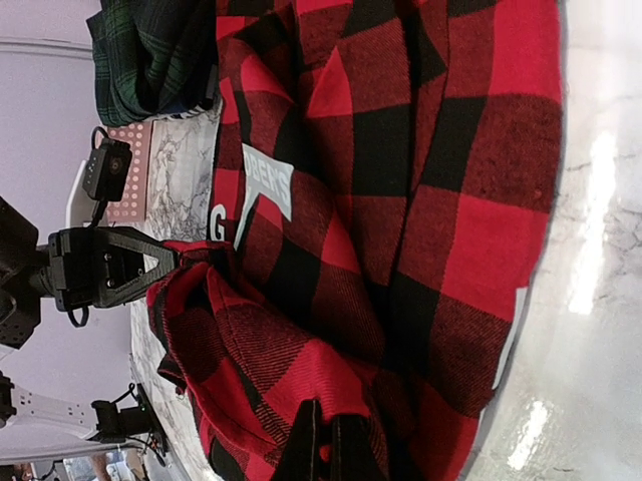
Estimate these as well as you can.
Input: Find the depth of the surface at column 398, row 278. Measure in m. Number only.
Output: 0.136
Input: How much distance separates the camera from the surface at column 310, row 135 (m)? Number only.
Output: 0.173
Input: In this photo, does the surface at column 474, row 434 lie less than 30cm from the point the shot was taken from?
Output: Yes
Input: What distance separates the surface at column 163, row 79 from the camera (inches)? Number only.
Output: 10.2
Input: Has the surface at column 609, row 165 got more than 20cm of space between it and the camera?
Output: No
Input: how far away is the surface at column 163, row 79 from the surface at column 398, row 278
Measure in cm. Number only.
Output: 25.6
